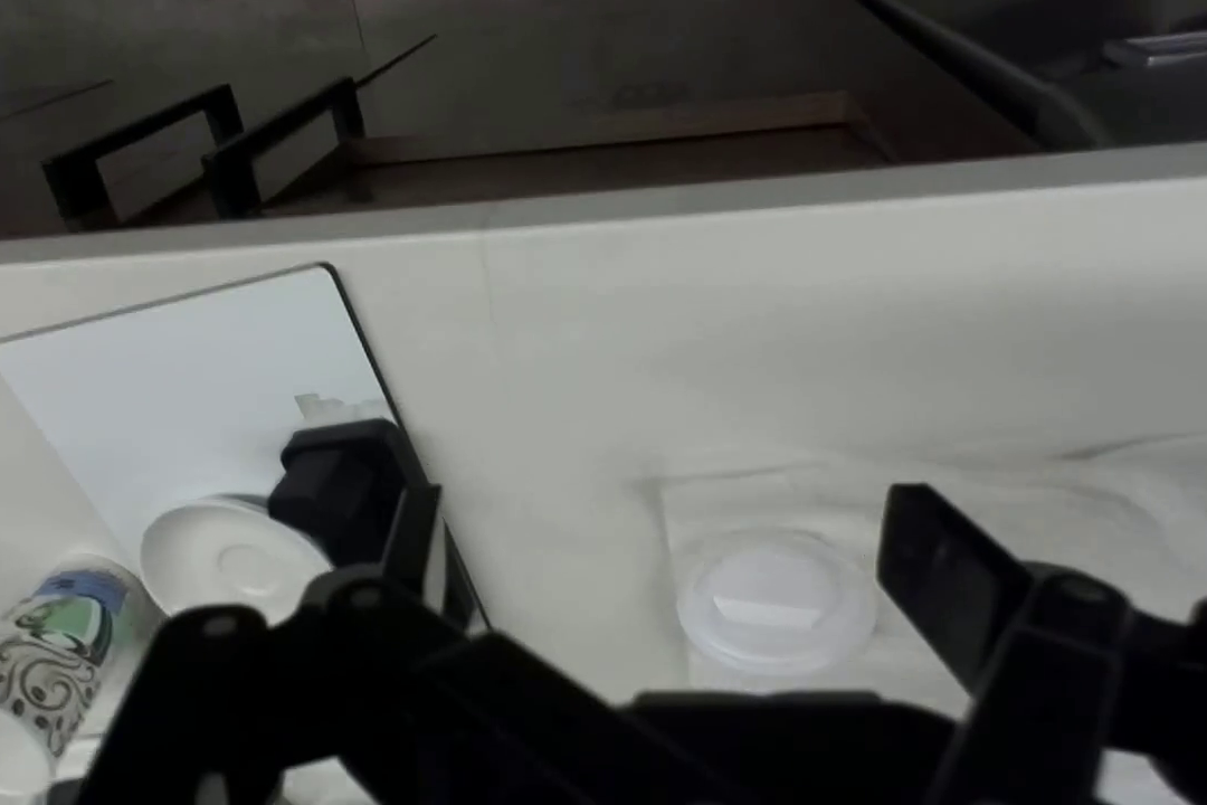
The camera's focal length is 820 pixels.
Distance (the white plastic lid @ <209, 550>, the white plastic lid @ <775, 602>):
0.307 meters.
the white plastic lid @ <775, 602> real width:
0.098 meters.
